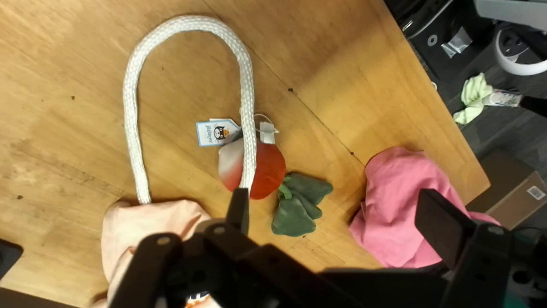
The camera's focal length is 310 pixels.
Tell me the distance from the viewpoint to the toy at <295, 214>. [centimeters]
The camera is 43.7 cm from the toy at <295, 214>.
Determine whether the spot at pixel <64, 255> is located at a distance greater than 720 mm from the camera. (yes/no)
no
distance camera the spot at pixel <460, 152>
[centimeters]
Around 52.4 cm.
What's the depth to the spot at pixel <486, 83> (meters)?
Approximately 1.692 m.
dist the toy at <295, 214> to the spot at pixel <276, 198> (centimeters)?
Estimated: 4.4 cm.
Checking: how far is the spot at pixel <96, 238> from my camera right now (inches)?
16.5 in from the camera.
